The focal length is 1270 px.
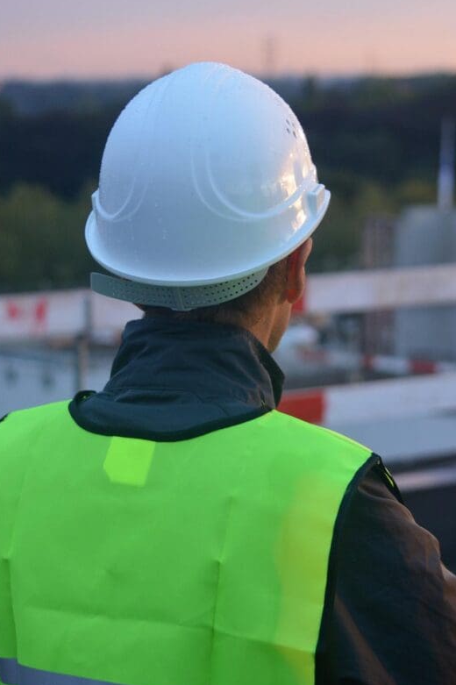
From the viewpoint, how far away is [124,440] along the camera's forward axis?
5.55ft

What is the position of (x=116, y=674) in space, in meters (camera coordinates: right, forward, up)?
(-0.14, 1.62, -0.42)

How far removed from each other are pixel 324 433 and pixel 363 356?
7969mm

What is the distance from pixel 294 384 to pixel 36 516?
29.4 feet

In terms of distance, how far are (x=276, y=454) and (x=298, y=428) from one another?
0.06m

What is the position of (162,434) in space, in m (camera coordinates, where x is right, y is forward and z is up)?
(-0.09, 1.66, -0.12)

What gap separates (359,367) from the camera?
942 centimetres

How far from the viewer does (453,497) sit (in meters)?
5.71

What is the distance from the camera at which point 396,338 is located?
24.4 meters

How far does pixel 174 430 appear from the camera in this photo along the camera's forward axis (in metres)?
1.65

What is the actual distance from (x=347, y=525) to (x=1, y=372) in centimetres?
464

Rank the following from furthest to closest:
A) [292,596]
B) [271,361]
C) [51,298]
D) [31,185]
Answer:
[31,185], [51,298], [271,361], [292,596]

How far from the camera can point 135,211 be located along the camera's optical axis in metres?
1.85

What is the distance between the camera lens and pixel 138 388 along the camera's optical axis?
175 cm

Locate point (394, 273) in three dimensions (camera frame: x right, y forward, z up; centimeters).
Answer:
(83, 634, 35)

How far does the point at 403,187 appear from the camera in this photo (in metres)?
70.9

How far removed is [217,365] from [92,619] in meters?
0.38

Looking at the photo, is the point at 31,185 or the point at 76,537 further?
the point at 31,185

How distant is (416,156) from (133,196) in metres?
70.9

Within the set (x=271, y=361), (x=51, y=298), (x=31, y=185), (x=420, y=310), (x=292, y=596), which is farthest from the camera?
(x=31, y=185)

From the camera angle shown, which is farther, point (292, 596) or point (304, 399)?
point (304, 399)

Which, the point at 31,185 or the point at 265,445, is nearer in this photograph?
the point at 265,445

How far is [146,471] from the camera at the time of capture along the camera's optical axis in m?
1.64
